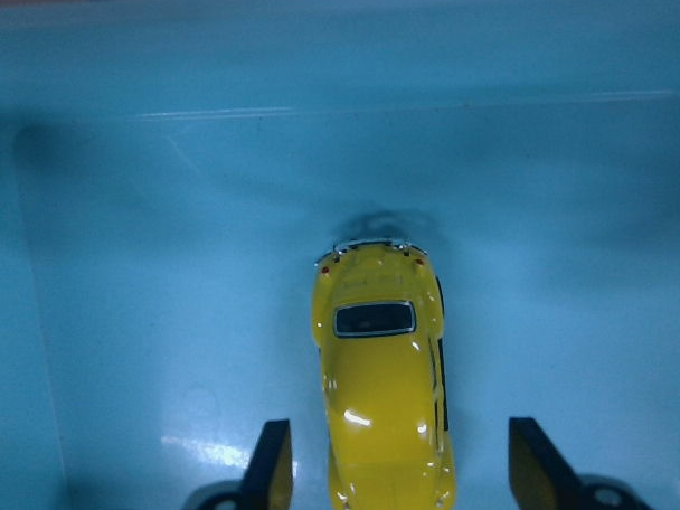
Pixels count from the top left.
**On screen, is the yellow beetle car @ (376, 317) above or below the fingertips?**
above

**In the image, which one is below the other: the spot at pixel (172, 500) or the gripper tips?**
the spot at pixel (172, 500)

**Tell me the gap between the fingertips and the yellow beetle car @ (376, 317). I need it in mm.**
39 millimetres

